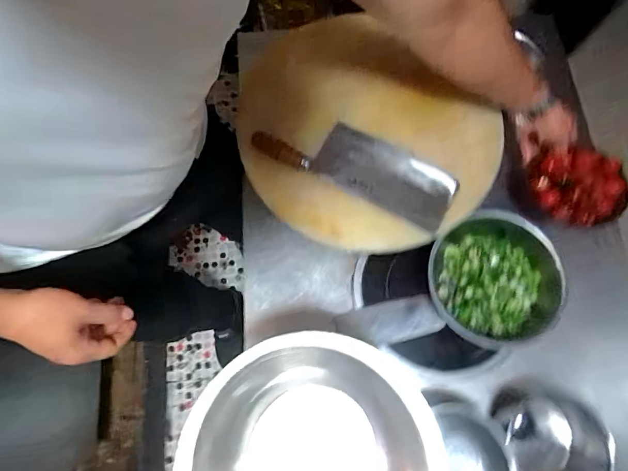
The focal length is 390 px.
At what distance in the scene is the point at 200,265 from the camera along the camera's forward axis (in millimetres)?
1575

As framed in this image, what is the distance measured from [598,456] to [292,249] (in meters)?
0.591

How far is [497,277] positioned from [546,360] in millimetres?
326

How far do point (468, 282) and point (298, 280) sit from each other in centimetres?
31.2

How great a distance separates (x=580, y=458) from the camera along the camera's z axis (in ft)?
2.031

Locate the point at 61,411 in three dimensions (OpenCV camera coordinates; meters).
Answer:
(-0.732, 0.511, 1.126)

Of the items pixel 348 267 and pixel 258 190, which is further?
pixel 348 267

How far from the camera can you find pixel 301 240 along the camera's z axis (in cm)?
75.8

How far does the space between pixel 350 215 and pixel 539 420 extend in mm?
504

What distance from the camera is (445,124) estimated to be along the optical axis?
652 millimetres

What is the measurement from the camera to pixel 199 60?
1.227 feet

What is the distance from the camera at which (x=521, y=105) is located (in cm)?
66.3

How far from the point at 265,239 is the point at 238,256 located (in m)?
0.857

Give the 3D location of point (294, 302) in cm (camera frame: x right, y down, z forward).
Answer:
(-3.7, 12.6, 72.9)

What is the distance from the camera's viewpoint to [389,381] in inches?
17.11

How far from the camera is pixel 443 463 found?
39.6cm

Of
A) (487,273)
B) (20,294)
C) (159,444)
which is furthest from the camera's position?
(159,444)

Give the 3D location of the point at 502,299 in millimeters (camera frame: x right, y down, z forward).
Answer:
(335, 113, 690)

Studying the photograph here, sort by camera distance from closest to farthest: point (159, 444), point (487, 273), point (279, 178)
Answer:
point (279, 178) < point (487, 273) < point (159, 444)

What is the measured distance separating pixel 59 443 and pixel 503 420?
1.201m

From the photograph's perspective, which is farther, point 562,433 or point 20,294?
point 562,433

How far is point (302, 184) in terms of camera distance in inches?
24.80

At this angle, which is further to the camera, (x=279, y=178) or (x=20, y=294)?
(x=279, y=178)
